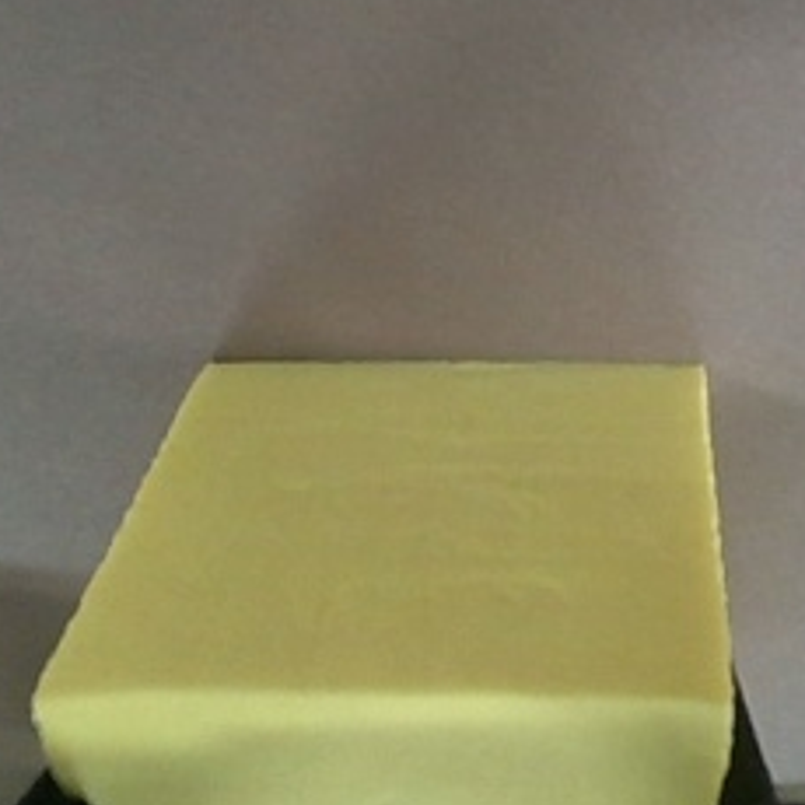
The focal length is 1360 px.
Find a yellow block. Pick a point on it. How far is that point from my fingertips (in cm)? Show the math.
Where the fingertips would meet: pixel (426, 708), depth ≈ 16.4 cm
Yellow block: pixel (386, 698), depth ≈ 11.6 cm
Ahead = object depth − fingertip depth = 11.6 − 16.4 = -4.8 cm
Right of the fingertips ≈ 0.0 cm
Down from the fingertips ≈ -1.8 cm
Distance = √(ahead² + right² + down²) = √((-4.8)² + 0.0² + (-1.8)²) = 5.1 cm
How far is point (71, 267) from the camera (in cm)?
16.7
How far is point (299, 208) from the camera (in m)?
0.161
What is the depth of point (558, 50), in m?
0.151
